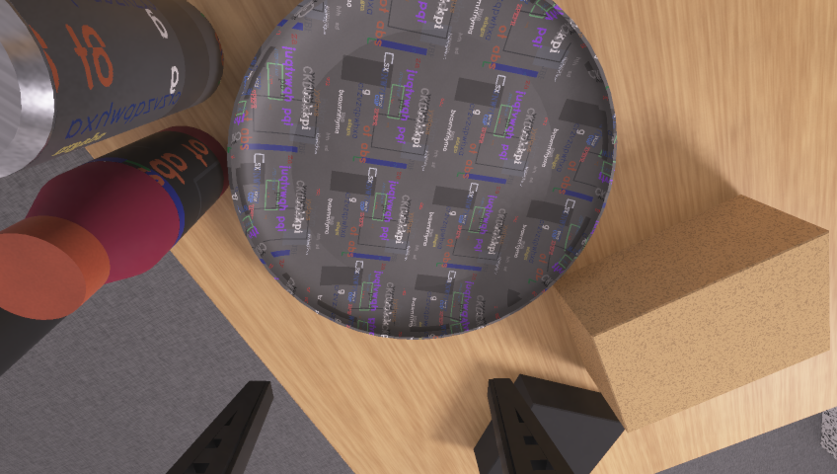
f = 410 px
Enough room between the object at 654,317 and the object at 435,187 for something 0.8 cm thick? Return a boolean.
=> true
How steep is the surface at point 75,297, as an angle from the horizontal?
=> 0 deg
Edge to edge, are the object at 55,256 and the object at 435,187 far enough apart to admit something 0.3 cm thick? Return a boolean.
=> true
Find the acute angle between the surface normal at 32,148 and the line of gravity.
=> 45 deg
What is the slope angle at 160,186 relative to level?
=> 89 deg
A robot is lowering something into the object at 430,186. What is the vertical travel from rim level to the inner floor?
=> 2.0 cm
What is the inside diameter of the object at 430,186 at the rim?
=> 21.2 cm
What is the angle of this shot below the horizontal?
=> 64 deg
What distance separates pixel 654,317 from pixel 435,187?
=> 14.9 cm
